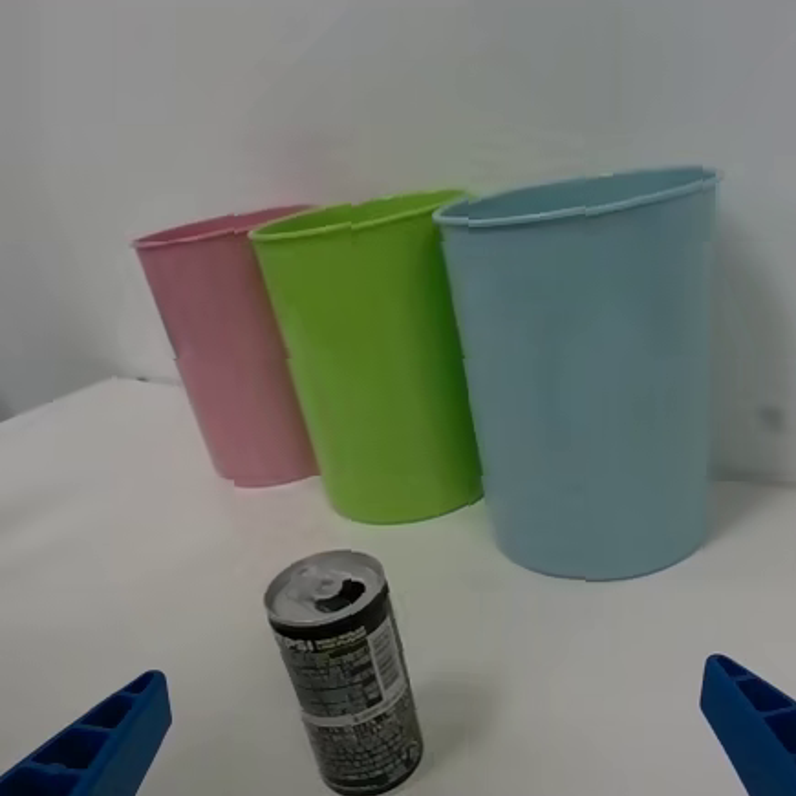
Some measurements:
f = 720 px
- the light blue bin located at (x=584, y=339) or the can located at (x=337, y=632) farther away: light blue bin
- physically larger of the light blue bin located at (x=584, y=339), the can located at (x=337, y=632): light blue bin
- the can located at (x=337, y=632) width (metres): 0.048
